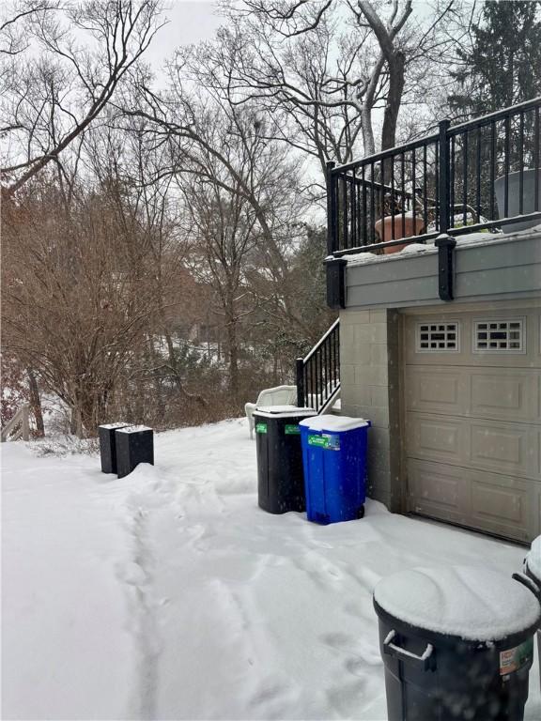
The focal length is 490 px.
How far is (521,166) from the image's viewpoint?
373 cm

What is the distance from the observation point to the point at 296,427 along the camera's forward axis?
15.4 feet

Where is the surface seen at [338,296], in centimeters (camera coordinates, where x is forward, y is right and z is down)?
(488, 67, -63)

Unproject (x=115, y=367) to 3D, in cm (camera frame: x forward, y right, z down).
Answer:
(1021, -321, 15)

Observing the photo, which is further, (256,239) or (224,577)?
(256,239)

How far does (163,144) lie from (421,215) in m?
13.2

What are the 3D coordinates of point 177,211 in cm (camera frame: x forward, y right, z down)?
(1574, -295, -474)

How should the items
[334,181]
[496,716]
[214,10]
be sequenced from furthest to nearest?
[214,10], [334,181], [496,716]

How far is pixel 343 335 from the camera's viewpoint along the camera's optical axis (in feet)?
16.5

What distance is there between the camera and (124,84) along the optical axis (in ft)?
51.1

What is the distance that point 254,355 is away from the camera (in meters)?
16.7

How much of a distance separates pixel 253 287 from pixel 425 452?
12.6 meters

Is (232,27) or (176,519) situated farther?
(232,27)

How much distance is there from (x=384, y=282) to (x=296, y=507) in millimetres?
2269

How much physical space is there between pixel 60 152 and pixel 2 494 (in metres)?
12.6

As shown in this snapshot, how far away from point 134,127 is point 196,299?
5.80 m

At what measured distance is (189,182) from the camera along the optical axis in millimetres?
16156

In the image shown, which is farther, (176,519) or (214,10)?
(214,10)

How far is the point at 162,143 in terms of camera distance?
1592 centimetres

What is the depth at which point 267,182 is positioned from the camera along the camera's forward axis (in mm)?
16625

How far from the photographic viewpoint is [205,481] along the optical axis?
5547 millimetres

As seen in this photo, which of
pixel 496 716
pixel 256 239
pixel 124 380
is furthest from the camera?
pixel 256 239

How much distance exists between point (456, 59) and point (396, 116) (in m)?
2.39
